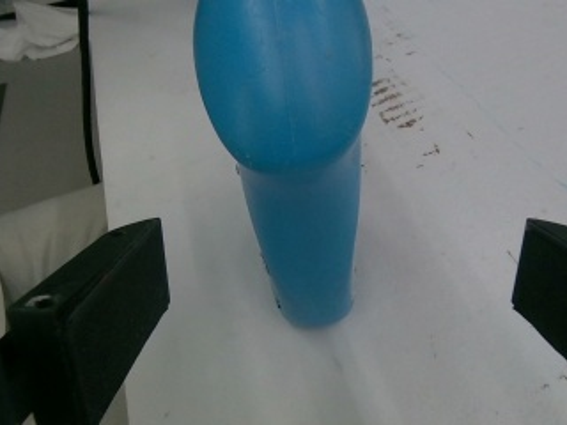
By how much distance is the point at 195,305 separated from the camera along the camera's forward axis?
0.782 feet

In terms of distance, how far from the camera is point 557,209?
0.794ft

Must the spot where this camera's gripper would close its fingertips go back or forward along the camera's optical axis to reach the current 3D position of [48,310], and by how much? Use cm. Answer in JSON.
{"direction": "back", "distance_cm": 5.2}

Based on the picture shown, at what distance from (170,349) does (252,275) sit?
63mm

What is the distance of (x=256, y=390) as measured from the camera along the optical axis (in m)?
0.206

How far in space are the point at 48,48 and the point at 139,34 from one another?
1.560 meters

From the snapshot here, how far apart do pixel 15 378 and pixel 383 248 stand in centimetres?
21.0

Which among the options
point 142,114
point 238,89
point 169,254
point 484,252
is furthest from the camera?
point 142,114

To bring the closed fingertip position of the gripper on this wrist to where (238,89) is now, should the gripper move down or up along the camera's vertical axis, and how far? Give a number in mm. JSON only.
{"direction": "up", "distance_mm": 38}

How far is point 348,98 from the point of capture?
0.332 feet

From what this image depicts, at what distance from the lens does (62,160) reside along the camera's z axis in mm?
1287

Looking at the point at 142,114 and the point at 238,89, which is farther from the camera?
the point at 142,114

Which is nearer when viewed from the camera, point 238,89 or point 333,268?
point 238,89

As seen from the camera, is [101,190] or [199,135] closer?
[199,135]

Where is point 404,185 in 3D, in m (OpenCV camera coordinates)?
(0.086, -0.019, 0.269)

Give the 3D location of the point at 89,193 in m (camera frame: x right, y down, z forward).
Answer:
(-0.233, -0.022, 0.476)

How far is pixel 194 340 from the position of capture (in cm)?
22.6

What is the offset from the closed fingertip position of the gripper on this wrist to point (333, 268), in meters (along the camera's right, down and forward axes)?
(0.007, 0.017, 0.052)

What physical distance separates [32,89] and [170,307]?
1.659m

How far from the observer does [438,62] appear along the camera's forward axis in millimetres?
340

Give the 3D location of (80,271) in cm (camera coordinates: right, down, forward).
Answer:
(-3.7, 1.1, 7.2)

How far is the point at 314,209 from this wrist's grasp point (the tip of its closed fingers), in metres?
0.017

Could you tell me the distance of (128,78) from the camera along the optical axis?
381mm

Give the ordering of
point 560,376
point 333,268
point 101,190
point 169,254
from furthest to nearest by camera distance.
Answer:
point 101,190 → point 169,254 → point 560,376 → point 333,268

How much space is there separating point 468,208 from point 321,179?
0.587 ft

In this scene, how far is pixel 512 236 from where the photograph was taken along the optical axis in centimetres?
23.6

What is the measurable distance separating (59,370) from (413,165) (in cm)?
25.9
